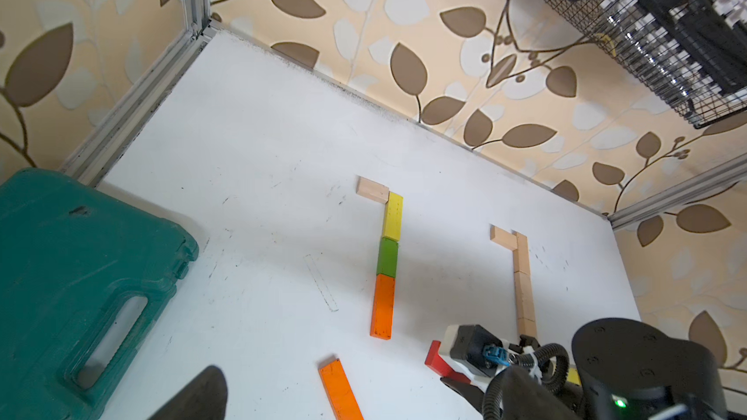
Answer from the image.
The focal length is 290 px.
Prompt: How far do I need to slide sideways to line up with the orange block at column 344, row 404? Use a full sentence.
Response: Measured sideways from the fingers, the position of the orange block at column 344, row 404 is 1.0 inches left.

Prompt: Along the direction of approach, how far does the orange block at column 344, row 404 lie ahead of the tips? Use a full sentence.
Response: For the fingertips to be even with the orange block at column 344, row 404, the arm must advance 6.7 inches.

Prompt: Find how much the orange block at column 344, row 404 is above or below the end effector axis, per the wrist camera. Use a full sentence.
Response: Aligning the fingers with the orange block at column 344, row 404, as seen in the wrist camera, takes a vertical move of 11.0 inches down.

